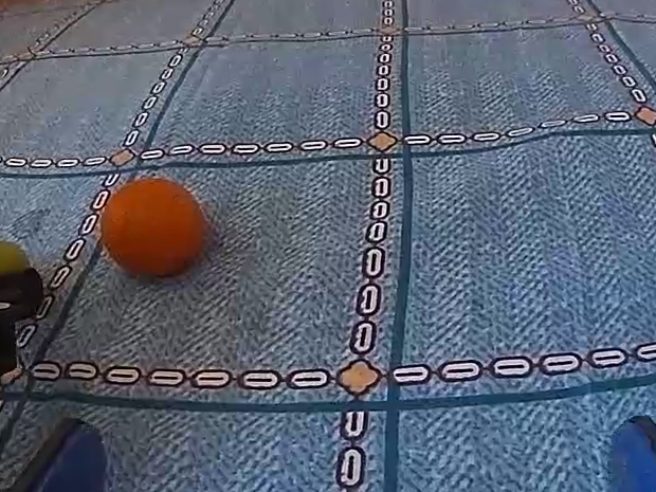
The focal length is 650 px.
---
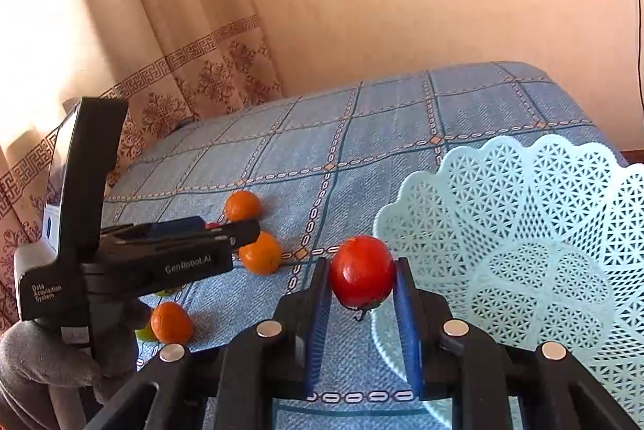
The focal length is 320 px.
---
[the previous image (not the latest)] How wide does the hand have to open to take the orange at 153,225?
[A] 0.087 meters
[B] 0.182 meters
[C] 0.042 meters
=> [C] 0.042 meters
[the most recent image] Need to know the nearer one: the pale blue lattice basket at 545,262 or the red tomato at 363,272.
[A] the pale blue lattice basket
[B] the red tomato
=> [B] the red tomato
